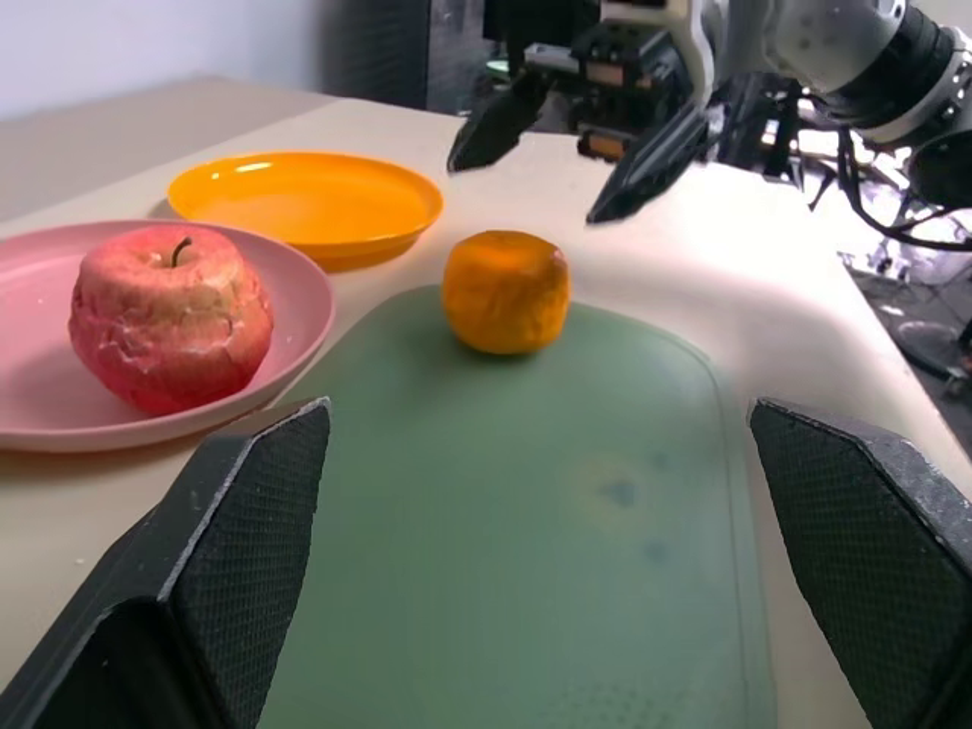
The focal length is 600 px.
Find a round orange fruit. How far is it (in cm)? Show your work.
Pixel: (508, 280)
Opposite edges: (442, 293), (570, 293)
Size in the image = 570 - 442 = 128 px
Physical size ≈ 6.7 cm
Depth = focal length × physical size / size in the image = 600 × 6.7 / 128 = 31.4 cm
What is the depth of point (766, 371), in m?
0.340
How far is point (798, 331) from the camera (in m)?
0.383
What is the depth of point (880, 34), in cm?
27.9
